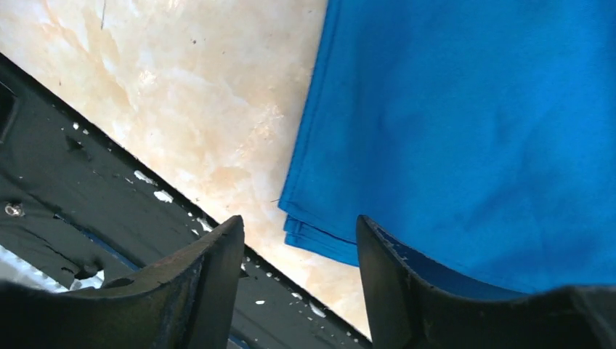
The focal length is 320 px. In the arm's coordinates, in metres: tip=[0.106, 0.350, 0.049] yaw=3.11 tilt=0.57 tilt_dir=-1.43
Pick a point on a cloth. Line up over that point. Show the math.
Cloth: pixel (456, 145)
Where the gripper would land: (307, 194)
Error right in the picture: about 0.079 m
Error up in the picture: about 0.032 m
Picture right, in the arm's axes = (cos(yaw), sin(yaw)) = (cos(3.11), sin(3.11)) = (-1.000, 0.032)
Picture up, in the arm's axes = (-sin(yaw), cos(yaw)) = (-0.032, -1.000)
Move = error right * picture right + error up * picture up = 0.079 * (-1.000, 0.032) + 0.032 * (-0.032, -1.000) = (-0.080, -0.029) m
New position = tip + move = (0.106, 0.350) + (-0.080, -0.029) = (0.026, 0.321) m
Length of the move = sqrt((-0.080)^2 + (-0.029)^2) = 0.085 m
Lined up already (within 0.02 m)? 0.085 >= 0.02, so no
